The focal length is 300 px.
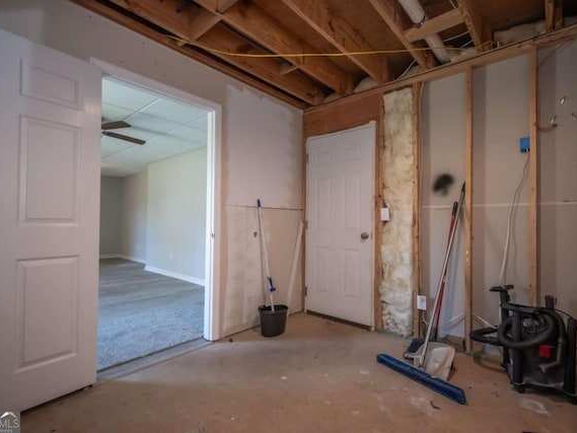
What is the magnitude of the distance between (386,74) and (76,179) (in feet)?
9.12

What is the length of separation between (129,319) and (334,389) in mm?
2350

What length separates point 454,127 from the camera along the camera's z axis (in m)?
2.63

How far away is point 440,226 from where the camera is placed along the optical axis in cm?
268

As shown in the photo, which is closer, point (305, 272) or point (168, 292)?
point (305, 272)

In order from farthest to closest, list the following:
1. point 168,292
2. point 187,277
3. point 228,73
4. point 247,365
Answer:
1. point 187,277
2. point 168,292
3. point 228,73
4. point 247,365

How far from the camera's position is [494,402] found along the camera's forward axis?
1.81m

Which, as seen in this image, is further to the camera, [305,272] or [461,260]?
[305,272]

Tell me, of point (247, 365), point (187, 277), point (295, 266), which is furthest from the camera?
point (187, 277)

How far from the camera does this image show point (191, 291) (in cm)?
451

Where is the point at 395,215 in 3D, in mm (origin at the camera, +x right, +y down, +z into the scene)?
(1040, -10, 2904)

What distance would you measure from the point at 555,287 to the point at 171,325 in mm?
3266

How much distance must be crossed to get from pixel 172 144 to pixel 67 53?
3230 mm

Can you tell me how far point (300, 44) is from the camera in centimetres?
264

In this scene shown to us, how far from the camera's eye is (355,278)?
313 cm

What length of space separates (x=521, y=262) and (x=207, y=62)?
3010 millimetres

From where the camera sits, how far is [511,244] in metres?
2.33

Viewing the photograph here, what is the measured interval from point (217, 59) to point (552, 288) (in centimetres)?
322

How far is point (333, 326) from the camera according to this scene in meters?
3.09

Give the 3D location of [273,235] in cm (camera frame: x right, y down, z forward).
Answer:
(-17, 21, 322)

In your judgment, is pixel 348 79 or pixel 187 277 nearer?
pixel 348 79

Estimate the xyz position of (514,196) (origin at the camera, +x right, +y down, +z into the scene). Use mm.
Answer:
(1737, -156, 2328)

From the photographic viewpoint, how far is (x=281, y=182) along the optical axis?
10.9 feet
